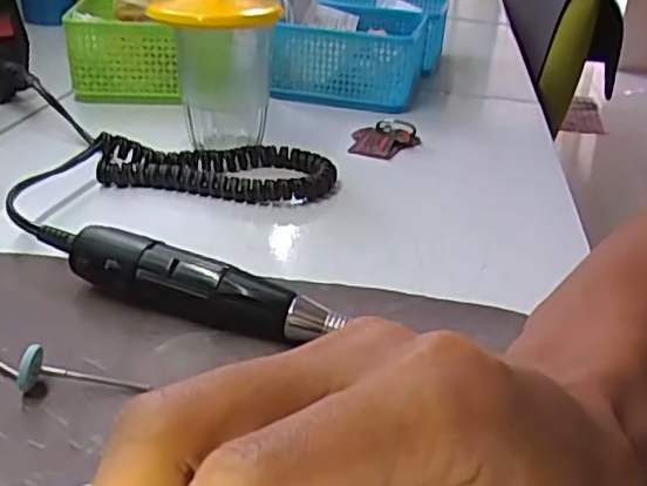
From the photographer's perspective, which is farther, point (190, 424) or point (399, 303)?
point (399, 303)

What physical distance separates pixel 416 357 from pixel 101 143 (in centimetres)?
35.6

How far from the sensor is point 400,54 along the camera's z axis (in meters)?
0.584

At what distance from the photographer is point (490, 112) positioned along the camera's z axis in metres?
0.629

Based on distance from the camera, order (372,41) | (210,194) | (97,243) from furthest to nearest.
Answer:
(372,41)
(210,194)
(97,243)

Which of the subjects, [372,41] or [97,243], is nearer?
[97,243]

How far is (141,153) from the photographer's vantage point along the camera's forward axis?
1.467 feet

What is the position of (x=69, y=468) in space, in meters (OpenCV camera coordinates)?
(-0.084, 0.074, 0.239)

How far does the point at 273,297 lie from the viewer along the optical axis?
29.8cm

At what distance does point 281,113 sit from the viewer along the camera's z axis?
0.595m

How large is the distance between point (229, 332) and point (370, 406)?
19.8 centimetres

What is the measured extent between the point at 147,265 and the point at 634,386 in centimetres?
20.2

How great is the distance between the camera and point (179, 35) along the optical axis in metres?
0.452

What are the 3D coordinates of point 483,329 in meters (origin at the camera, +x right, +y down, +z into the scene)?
(0.074, 0.040, 0.323)

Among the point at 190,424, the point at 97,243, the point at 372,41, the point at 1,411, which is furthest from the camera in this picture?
the point at 372,41

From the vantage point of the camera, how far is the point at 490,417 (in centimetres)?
12.6

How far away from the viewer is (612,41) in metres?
1.080

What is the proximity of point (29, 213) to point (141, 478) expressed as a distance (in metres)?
0.319

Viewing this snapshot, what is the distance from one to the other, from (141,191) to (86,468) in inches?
8.96

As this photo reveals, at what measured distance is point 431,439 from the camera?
0.119 metres

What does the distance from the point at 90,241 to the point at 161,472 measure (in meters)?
0.224

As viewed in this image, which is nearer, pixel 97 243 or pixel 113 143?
pixel 97 243

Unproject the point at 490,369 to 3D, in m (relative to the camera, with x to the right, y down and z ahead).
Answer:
(0.032, 0.024, 0.132)
